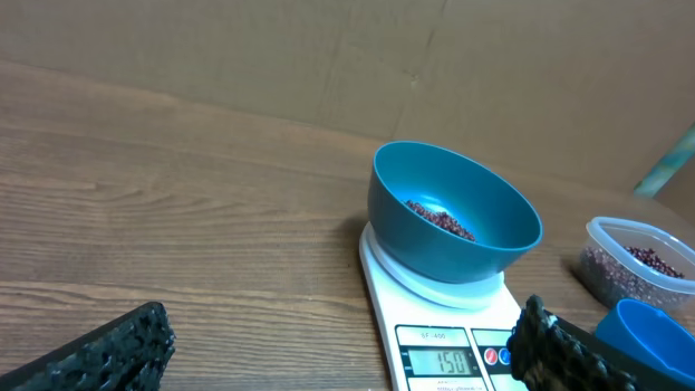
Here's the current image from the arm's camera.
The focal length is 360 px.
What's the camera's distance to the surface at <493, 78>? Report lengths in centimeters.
65.0 centimeters.

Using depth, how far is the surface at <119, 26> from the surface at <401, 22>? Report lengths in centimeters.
40.9 centimeters.

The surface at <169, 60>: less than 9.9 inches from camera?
No.

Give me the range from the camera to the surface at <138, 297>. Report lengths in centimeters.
26.5 centimeters.

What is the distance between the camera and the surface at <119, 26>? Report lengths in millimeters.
500 millimeters.

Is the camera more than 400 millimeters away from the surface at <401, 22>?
Yes.

